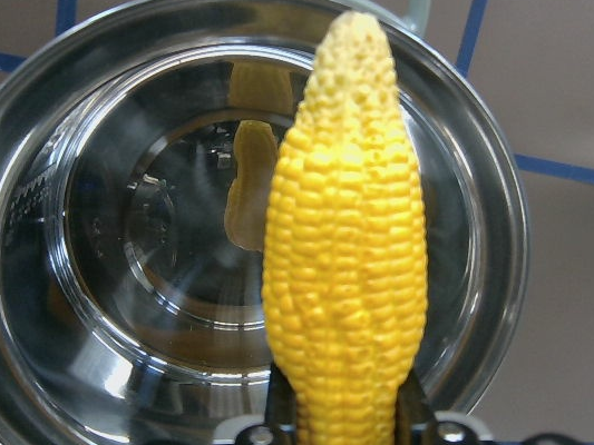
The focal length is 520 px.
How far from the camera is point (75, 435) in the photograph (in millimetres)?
230

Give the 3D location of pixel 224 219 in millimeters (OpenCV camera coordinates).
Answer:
(-44, -2, 313)

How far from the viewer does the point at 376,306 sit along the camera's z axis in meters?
0.127

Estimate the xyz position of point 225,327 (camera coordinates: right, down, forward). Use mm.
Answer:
(-45, 67, 329)

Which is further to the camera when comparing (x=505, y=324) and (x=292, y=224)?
(x=505, y=324)

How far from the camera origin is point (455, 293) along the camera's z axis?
0.817 ft

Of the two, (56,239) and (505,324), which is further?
(56,239)

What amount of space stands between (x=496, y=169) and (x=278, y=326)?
12.7cm

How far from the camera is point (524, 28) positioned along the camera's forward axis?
0.322 meters

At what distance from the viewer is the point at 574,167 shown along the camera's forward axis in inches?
14.14

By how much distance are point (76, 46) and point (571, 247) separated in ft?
1.167

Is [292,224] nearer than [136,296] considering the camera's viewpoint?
Yes

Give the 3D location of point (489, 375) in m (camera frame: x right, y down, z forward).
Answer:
(0.091, 0.072, 0.244)

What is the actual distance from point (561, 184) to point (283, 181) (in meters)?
0.300

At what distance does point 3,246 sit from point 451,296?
0.198m

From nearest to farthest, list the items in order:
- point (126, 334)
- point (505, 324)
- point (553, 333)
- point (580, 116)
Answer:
point (505, 324) → point (126, 334) → point (580, 116) → point (553, 333)

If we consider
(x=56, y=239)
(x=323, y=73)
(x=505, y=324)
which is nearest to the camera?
(x=323, y=73)

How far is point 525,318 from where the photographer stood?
1.298 feet

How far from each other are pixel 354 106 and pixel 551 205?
29.4 cm

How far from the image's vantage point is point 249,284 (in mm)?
329

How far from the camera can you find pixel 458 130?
0.208 metres

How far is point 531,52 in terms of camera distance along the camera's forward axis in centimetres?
32.8

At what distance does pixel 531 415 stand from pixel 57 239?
1.265 feet
